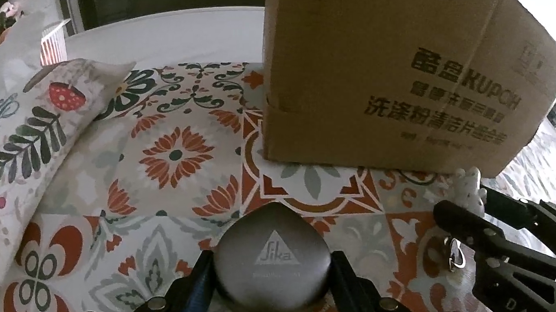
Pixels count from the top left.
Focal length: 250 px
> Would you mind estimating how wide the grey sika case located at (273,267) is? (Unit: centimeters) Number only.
4.9
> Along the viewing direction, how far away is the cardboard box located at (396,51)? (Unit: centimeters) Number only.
9.3
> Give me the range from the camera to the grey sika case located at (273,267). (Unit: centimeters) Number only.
9.8
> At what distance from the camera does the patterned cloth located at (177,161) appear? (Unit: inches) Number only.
6.4
